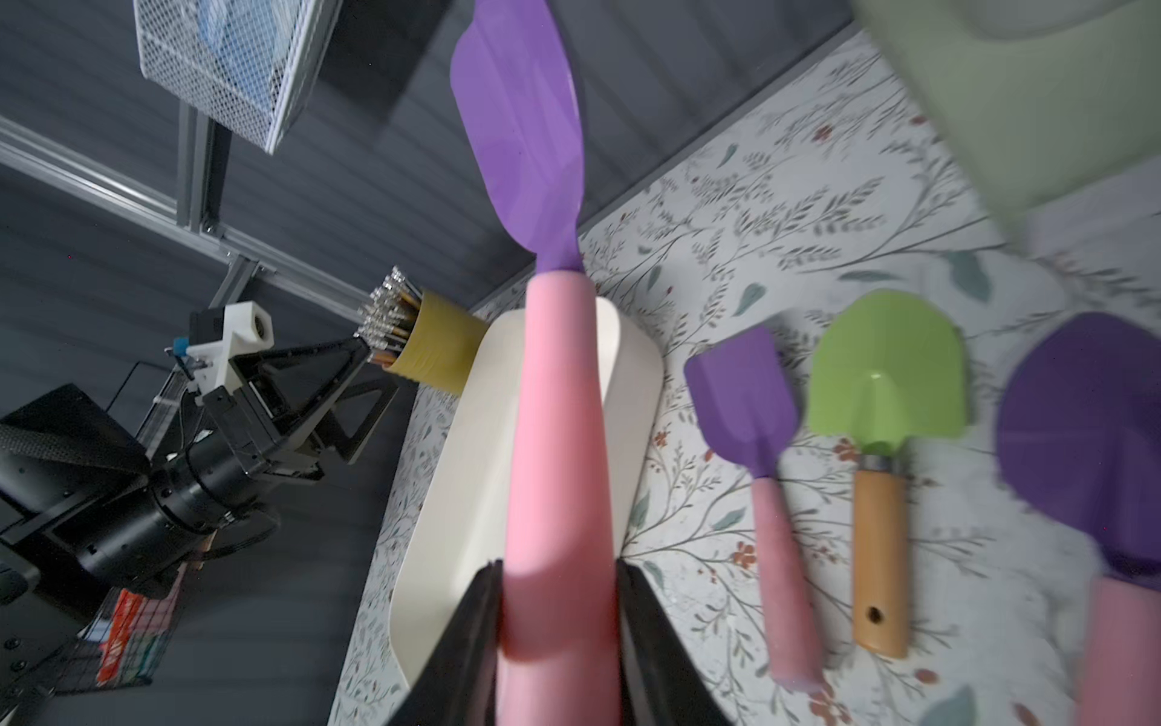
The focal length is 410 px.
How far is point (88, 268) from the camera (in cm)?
61.4
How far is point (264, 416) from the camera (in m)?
0.254
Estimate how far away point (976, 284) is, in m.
0.229
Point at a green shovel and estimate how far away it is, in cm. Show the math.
Position in the image: (889, 391)
Opposite edges: (887, 290), (887, 655)
Span in the image = 655 - 290 = 365 px
Actual span ~ 19.1 cm
Distance from the camera = focal length * actual span / span in the image = 410 * 19.1 / 365 = 21.5 cm
